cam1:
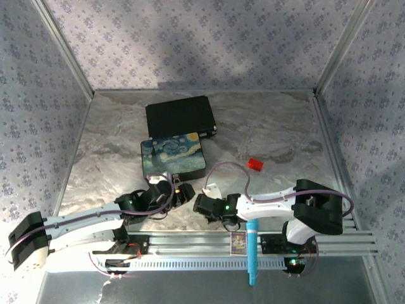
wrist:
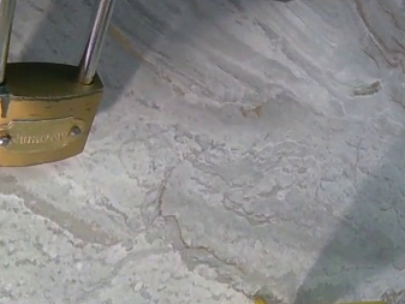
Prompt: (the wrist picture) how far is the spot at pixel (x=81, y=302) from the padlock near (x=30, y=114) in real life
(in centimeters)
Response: 6.5

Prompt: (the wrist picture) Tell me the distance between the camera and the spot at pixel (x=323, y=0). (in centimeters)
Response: 21.1

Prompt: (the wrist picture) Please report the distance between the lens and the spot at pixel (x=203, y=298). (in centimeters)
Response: 17.9

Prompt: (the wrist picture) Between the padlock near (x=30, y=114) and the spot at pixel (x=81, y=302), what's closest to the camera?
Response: padlock near (x=30, y=114)

